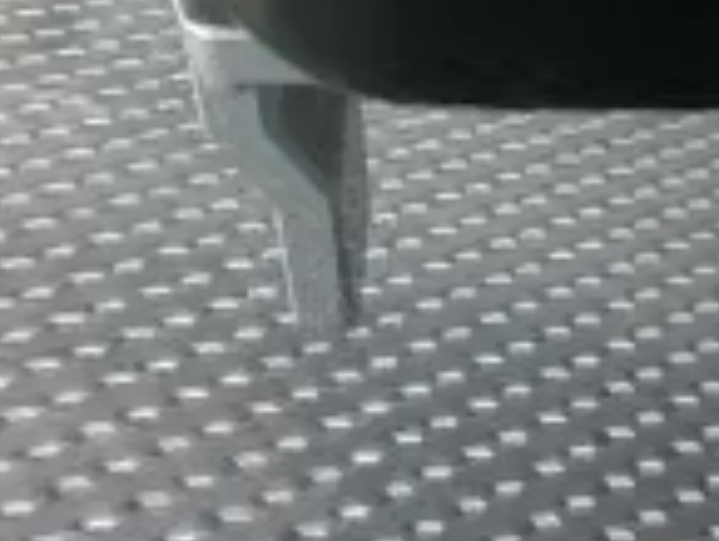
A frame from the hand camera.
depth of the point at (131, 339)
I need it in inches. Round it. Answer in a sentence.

In this image, the depth of the point at (131, 339) is roughly 17 in.

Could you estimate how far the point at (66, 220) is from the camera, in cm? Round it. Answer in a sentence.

The camera is separated from the point at (66, 220) by 47 cm.

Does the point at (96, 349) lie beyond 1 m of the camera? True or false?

False.

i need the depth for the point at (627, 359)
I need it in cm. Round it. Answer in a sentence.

The point at (627, 359) has a depth from the camera of 46 cm.

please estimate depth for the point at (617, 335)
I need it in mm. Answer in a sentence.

Along the camera's viewing axis, the point at (617, 335) is 466 mm out.

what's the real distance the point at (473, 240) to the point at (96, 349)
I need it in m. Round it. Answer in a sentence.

The segment joining the point at (473, 240) and the point at (96, 349) has a length of 0.13 m.

